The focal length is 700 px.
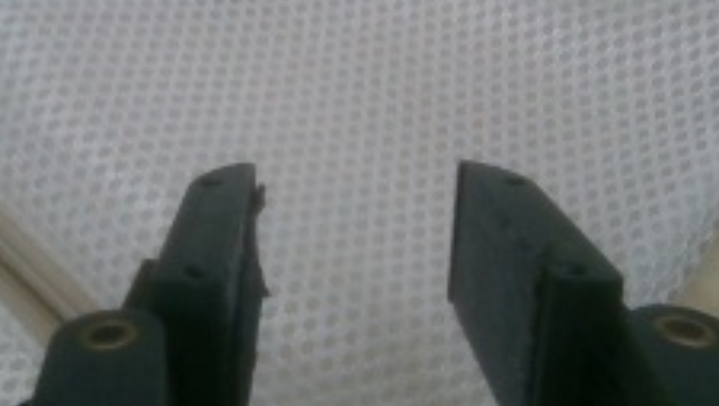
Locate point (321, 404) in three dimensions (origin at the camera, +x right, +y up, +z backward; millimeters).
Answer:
(-8, -41, -142)

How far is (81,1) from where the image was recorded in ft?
0.598

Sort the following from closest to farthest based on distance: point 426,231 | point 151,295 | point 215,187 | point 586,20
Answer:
point 151,295 < point 215,187 < point 426,231 < point 586,20

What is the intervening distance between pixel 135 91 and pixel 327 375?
8.8 centimetres

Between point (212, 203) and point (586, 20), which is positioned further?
point (586, 20)

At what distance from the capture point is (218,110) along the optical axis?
17.5 centimetres

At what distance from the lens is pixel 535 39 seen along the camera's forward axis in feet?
0.595

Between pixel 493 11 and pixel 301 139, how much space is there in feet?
0.203

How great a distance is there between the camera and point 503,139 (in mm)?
171

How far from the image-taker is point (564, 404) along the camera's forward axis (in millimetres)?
78

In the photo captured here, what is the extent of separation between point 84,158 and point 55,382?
0.380 feet

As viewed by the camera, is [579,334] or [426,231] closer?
[579,334]

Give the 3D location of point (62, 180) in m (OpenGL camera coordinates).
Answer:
(-0.072, 0.005, -0.163)

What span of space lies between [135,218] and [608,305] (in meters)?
0.115

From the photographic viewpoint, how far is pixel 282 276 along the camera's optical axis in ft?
0.508

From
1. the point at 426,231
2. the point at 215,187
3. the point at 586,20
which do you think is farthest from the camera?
the point at 586,20

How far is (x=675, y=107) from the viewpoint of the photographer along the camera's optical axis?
169 mm

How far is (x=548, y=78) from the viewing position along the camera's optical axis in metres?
0.177

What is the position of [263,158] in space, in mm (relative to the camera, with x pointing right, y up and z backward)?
(-24, 11, -169)

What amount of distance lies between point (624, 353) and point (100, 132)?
0.447 ft

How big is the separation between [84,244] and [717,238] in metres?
0.142

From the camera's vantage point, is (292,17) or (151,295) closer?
(151,295)

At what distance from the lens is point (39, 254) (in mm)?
157
